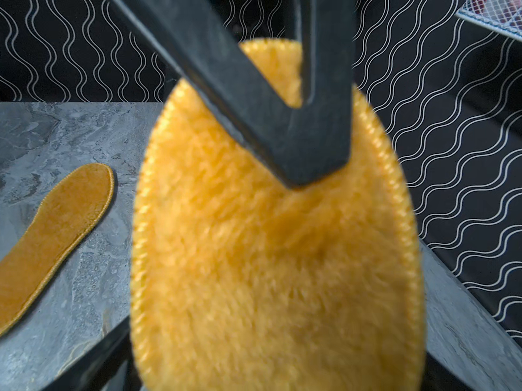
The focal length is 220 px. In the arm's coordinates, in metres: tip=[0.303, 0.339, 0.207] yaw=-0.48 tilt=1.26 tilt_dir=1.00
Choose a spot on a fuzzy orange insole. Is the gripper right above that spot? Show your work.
Fuzzy orange insole: pixel (75, 204)
Where the gripper would land: (207, 379)
Gap right in the picture ≈ -0.213 m
Gap up in the picture ≈ 0.170 m
Picture right, in the arm's axes = (cos(yaw), sin(yaw)) = (cos(-0.48), sin(-0.48)) = (0.887, -0.462)
Picture up, in the arm's axes = (-sin(yaw), cos(yaw)) = (0.462, 0.887)
Move = gap right × picture right + gap up × picture up = -0.213 × (0.887, -0.462) + 0.170 × (0.462, 0.887) = (-0.110, 0.249) m
Target = tip + move = (0.303, 0.339) + (-0.110, 0.249) = (0.193, 0.588) m
Distance to move = √((-0.110)² + 0.249²) = 0.272 m
Lined up (within 0.02 m)? 0.272 ≥ 0.02, so no
